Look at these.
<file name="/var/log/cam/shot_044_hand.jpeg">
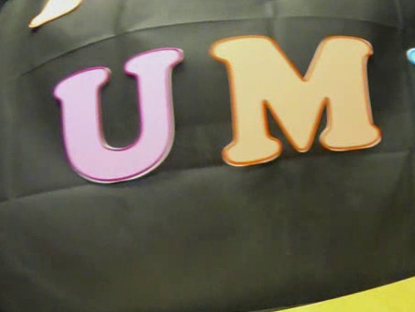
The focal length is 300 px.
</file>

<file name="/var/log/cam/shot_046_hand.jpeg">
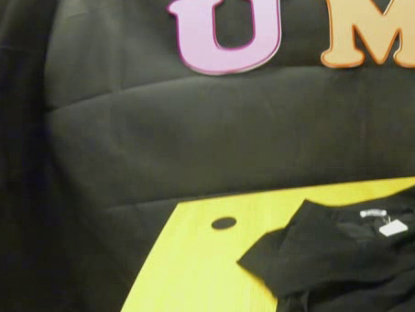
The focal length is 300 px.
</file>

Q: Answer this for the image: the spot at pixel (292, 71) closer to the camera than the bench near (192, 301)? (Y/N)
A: N
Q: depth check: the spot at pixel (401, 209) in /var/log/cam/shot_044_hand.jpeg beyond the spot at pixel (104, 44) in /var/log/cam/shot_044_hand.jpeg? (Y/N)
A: N
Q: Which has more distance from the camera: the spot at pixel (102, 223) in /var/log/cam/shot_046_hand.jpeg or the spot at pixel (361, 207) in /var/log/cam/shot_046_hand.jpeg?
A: From the camera's viewpoint, the farther of the spot at pixel (361, 207) in /var/log/cam/shot_046_hand.jpeg and the spot at pixel (102, 223) in /var/log/cam/shot_046_hand.jpeg is the spot at pixel (102, 223) in /var/log/cam/shot_046_hand.jpeg.
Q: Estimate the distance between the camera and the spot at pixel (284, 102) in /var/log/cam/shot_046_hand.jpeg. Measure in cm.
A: The depth of the spot at pixel (284, 102) in /var/log/cam/shot_046_hand.jpeg is 69.3 centimeters.
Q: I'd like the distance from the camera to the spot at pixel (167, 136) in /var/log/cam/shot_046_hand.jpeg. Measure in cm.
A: The range from the camera to the spot at pixel (167, 136) in /var/log/cam/shot_046_hand.jpeg is 76.2 centimeters.
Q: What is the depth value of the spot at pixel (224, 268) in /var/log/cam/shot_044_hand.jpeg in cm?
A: The distance between the lens and the spot at pixel (224, 268) in /var/log/cam/shot_044_hand.jpeg is 55.8 centimeters.
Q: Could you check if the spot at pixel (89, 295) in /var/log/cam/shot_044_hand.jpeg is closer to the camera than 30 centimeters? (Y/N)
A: N
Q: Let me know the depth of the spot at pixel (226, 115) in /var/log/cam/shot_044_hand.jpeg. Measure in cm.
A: The distance from the camera to the spot at pixel (226, 115) in /var/log/cam/shot_044_hand.jpeg is 56.2 centimeters.
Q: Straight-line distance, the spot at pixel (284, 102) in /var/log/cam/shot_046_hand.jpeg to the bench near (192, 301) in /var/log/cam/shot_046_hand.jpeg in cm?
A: In the real scene, the spot at pixel (284, 102) in /var/log/cam/shot_046_hand.jpeg and the bench near (192, 301) in /var/log/cam/shot_046_hand.jpeg are separated by 54.9 centimeters, point to point.
